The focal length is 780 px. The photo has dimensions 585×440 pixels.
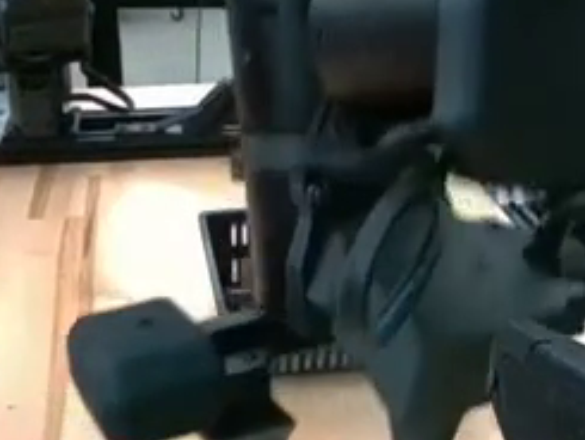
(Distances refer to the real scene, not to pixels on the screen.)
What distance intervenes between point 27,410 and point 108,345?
20.5 centimetres

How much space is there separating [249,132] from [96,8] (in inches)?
38.29

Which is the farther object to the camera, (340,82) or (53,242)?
(53,242)

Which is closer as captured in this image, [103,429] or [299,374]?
[103,429]

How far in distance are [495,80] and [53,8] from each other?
0.485 meters

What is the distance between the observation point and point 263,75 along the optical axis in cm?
22.7

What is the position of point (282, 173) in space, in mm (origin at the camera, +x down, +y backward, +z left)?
(-14, -233, 4)

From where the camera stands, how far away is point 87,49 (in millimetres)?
631

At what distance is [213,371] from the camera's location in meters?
0.234

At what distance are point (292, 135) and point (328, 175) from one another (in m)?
0.017

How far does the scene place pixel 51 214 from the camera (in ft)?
1.941

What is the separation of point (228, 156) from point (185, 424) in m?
0.488

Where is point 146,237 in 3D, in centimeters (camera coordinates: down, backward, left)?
(1.3, -57.1, 11.0)

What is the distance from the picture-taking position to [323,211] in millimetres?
228

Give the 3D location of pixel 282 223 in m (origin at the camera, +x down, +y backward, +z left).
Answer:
(0.001, -0.239, 0.004)

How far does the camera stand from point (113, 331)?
0.235 meters

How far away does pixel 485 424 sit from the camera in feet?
1.345

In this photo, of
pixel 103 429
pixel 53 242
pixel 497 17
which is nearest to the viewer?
pixel 497 17

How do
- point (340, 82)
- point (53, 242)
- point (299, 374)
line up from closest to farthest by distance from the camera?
point (340, 82), point (299, 374), point (53, 242)

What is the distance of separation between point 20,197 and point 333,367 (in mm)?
314

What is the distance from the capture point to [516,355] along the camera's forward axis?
0.105 metres

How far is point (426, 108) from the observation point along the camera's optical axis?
19.1cm

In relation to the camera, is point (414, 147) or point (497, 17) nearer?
point (497, 17)
